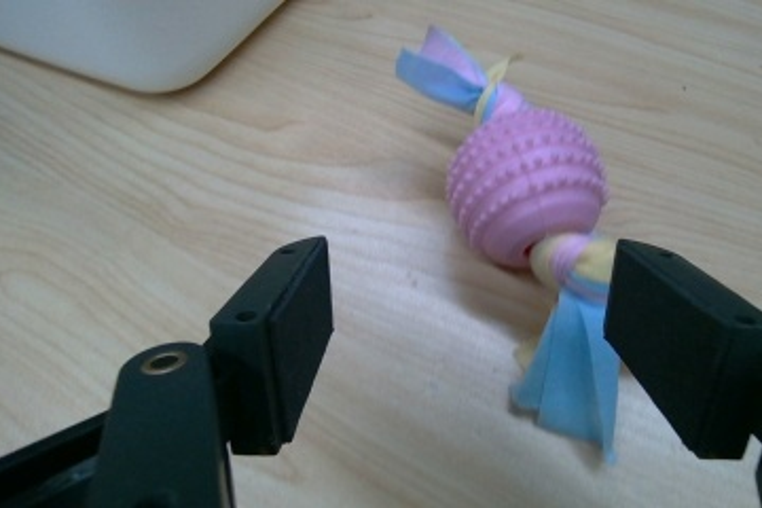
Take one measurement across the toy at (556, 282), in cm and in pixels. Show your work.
Actual size ≈ 13.8 cm
Endpoints: (482, 70), (612, 440)
Size in pixels = √((612 - 482)² + (440 - 70)²) = 392 px
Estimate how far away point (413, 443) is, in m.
0.154
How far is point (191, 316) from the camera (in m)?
0.177
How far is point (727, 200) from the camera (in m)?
0.207
